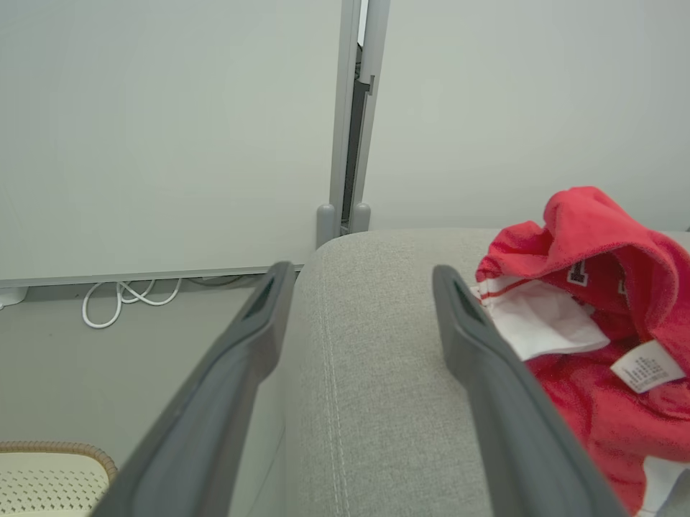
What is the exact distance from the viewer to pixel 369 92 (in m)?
0.638

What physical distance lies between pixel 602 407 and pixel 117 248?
0.830 meters

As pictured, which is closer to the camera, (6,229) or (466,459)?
(466,459)

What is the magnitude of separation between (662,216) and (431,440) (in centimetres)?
112.8

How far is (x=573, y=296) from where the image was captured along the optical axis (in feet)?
0.773

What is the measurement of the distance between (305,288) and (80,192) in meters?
0.515

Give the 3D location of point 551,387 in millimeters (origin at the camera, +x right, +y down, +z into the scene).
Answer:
(137, 86, 225)

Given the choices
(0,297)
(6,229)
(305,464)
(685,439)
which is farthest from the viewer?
(0,297)

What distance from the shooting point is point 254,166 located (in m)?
0.687

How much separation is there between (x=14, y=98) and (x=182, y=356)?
0.514m

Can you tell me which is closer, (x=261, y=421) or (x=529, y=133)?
(x=261, y=421)

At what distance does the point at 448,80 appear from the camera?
64.1 centimetres

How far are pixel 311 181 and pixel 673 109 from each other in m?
0.837

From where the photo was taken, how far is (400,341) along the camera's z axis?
12.48 inches

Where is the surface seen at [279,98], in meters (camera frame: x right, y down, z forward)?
(-0.116, -0.284, 0.622)

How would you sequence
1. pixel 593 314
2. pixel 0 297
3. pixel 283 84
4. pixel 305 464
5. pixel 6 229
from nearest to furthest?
pixel 593 314
pixel 305 464
pixel 283 84
pixel 6 229
pixel 0 297

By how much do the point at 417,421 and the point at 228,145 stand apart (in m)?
0.582

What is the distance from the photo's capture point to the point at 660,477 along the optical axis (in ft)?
0.612

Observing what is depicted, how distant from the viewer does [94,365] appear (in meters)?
0.682

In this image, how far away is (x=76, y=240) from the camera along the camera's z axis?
71.2 cm

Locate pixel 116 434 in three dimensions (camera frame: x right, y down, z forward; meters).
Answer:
(-0.374, 0.288, 0.582)

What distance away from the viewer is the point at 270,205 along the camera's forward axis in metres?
0.744

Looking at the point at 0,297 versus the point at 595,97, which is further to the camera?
the point at 0,297
